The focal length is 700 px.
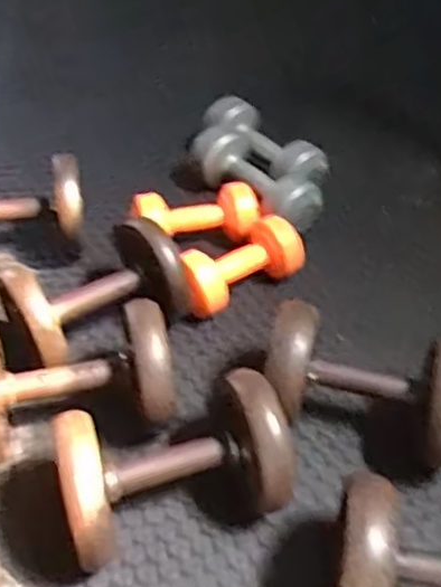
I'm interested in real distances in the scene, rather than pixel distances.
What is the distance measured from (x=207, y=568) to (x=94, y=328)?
1.077 feet

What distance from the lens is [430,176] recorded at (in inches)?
44.39

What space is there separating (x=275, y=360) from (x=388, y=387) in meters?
0.129

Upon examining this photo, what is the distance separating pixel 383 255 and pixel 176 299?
0.380m

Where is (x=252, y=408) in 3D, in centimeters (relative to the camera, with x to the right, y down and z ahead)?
(3.3, 11.1, 69.3)

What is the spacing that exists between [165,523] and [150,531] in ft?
0.056

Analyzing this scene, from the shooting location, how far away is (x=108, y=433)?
0.766 meters

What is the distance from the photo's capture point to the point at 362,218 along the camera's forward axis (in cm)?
111.9

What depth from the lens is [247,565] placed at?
2.344 feet

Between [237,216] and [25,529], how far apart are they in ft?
1.567

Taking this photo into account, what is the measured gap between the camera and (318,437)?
0.800m

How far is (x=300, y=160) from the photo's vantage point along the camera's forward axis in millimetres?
1015

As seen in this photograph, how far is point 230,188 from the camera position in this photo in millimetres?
993

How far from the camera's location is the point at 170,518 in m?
0.749

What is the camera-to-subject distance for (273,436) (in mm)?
691

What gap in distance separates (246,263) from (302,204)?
0.429 ft

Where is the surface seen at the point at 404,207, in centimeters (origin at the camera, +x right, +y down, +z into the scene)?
(30.5, -14.4, 112.1)

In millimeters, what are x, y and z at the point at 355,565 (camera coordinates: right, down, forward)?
(111, 219, 577)
